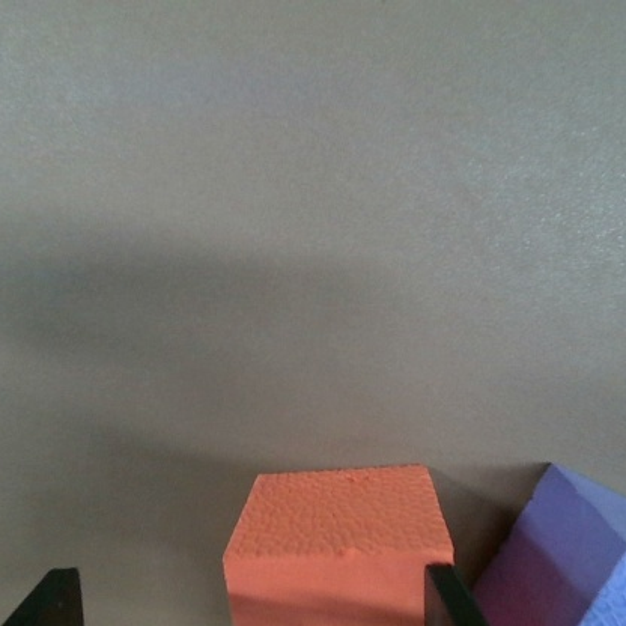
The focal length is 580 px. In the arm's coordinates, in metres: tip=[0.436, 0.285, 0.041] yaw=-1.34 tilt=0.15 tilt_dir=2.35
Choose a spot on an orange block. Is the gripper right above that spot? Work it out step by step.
Orange block: pixel (330, 550)
Going straight down, the gripper lands at: (254, 575)
Gap right in the image ≈ 0.022 m
Gap up in the image ≈ 0.014 m
Image right, in the arm's axes = (cos(yaw), sin(yaw)) = (cos(-1.34), sin(-1.34)) = (0.229, -0.973)
Image up, in the arm's axes = (-sin(yaw), cos(yaw)) = (0.973, 0.229)
Move = gap right · image right + gap up · image up = 0.022 · (0.229, -0.973) + 0.014 · (0.973, 0.229) = (0.019, -0.018) m
Goal = tip + move = (0.436, 0.285) + (0.019, -0.018) = (0.455, 0.267) m
Distance to move = √(0.019² + (-0.018)²) = 0.026 m
Lined up (within 0.02 m)? 0.026 ≥ 0.02, so no
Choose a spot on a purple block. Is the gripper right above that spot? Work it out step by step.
Purple block: pixel (598, 575)
Going straight down, the gripper lands at: (254, 575)
Gap right in the image ≈ 0.089 m
Gap up in the image ≈ 0.009 m
Image right, in the arm's axes = (cos(yaw), sin(yaw)) = (cos(-1.34), sin(-1.34)) = (0.229, -0.973)
Image up, in the arm's axes = (-sin(yaw), cos(yaw)) = (0.973, 0.229)
Move = gap right · image right + gap up · image up = 0.089 · (0.229, -0.973) + 0.009 · (0.973, 0.229) = (0.029, -0.085) m
Goal = tip + move = (0.436, 0.285) + (0.029, -0.085) = (0.465, 0.200) m
Distance to move = √(0.029² + (-0.085)²) = 0.090 m
Lined up (within 0.02 m)? 0.090 ≥ 0.02, so no
